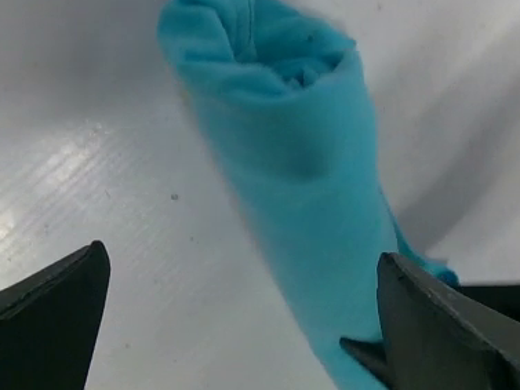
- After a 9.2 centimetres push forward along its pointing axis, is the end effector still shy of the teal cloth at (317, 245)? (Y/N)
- N
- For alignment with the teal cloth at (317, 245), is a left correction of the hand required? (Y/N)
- N
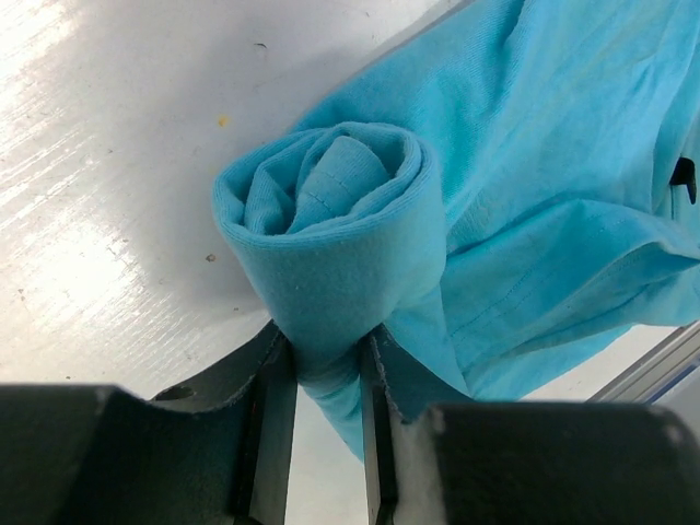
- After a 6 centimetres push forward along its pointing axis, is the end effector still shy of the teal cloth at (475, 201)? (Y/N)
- N
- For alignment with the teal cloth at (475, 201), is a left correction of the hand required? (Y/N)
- N
